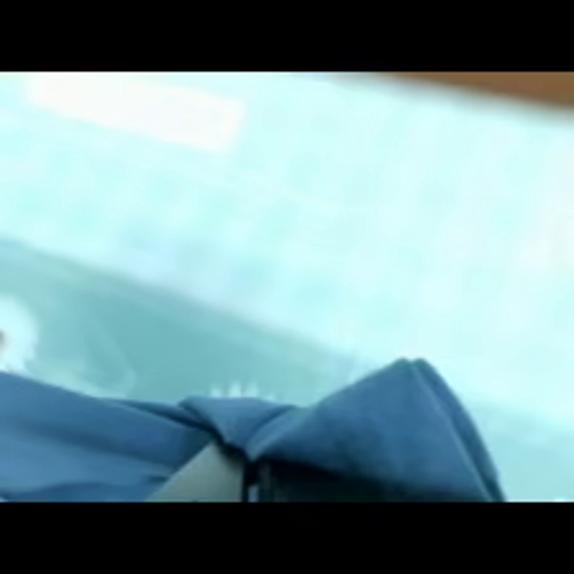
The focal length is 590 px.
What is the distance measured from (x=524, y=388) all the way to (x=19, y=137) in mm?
701

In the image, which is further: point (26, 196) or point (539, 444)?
point (26, 196)

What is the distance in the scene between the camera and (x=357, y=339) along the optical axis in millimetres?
619

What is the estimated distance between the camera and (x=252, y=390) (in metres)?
0.62

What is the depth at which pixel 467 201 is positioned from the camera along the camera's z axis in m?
0.67

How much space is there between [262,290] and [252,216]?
10.0 centimetres

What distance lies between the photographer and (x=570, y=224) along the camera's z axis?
0.64m

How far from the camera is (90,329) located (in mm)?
677

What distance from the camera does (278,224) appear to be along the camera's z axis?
69.1 cm

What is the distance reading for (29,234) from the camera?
74.4 cm

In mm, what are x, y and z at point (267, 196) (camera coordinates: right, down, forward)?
(22, -148, 709)

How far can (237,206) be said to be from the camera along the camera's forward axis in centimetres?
71.0

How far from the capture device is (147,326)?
667 millimetres

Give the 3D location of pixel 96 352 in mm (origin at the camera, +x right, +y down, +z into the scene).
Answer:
(-173, 38, 665)

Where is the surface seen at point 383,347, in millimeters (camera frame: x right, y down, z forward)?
(139, 29, 611)

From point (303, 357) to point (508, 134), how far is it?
0.36m

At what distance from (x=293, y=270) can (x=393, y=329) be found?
0.13m

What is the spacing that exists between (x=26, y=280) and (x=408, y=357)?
0.46 metres

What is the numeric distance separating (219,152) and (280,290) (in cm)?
21.3
